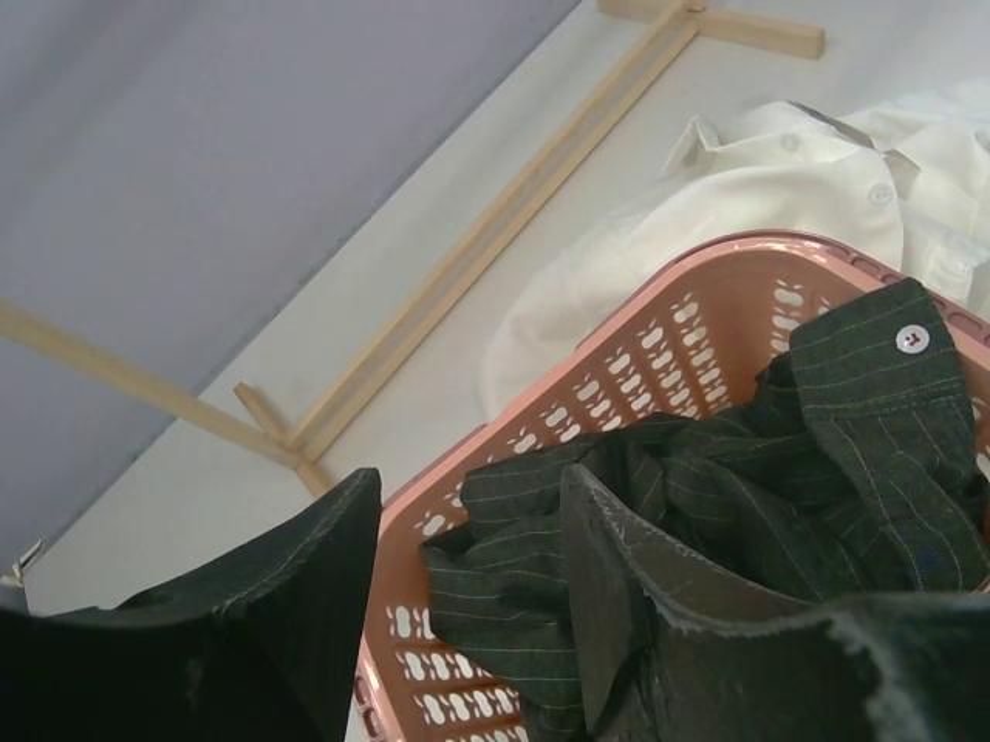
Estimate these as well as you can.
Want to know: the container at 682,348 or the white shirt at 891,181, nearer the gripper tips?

container

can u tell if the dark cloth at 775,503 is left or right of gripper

right

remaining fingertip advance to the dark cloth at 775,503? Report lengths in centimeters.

6.2

